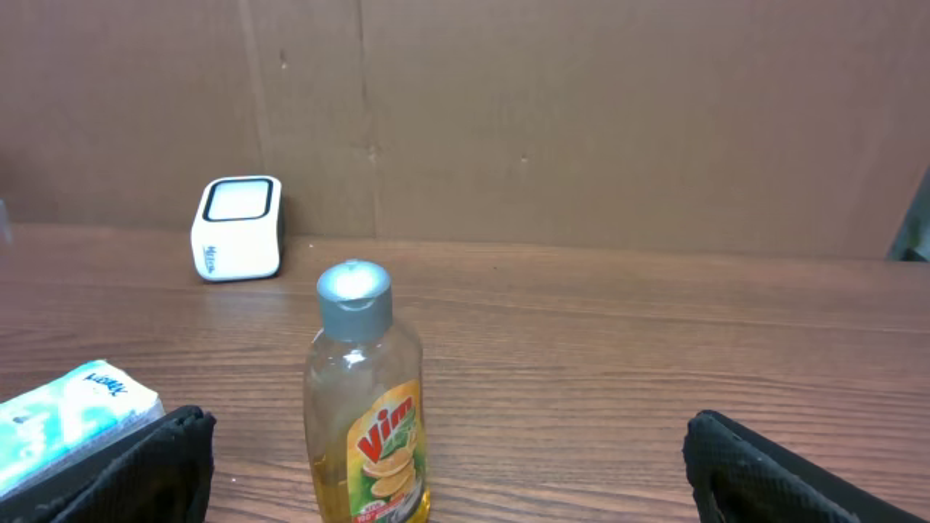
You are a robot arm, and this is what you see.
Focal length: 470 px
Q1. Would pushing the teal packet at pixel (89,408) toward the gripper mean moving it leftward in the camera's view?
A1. No

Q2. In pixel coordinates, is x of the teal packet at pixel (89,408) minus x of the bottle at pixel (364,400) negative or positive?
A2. Negative

